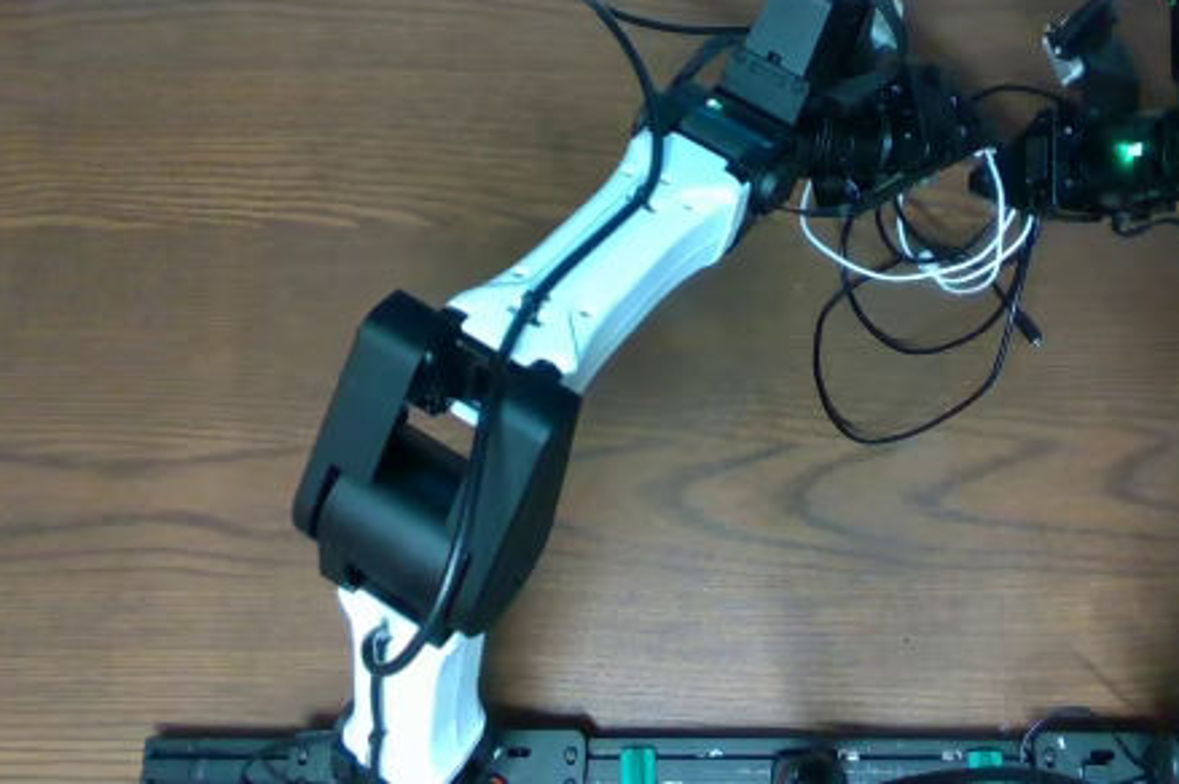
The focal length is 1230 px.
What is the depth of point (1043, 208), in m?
0.75
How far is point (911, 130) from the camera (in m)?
0.74
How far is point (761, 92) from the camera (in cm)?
66.8
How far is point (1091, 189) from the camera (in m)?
0.75
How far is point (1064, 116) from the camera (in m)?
0.74
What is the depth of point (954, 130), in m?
0.74
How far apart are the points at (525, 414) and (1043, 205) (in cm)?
40.3
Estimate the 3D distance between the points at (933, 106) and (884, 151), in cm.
4.2
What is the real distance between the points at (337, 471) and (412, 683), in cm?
13.3
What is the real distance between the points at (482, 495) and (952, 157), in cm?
38.7
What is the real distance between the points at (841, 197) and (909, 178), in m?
0.05
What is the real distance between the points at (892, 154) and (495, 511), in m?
0.38
